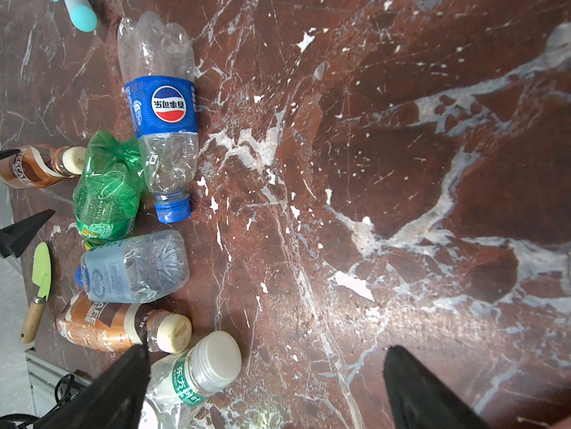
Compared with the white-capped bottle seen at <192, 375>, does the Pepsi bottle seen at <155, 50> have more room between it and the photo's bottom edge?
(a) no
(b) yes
b
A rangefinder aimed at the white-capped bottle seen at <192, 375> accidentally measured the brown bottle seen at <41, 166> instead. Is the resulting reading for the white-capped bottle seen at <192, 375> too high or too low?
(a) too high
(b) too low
a
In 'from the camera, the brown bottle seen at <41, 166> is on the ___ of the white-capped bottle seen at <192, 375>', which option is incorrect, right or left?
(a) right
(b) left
a
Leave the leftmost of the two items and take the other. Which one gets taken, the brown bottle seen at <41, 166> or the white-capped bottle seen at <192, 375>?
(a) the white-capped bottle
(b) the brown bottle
a
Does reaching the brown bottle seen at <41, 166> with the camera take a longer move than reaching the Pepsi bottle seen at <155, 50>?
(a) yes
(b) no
a
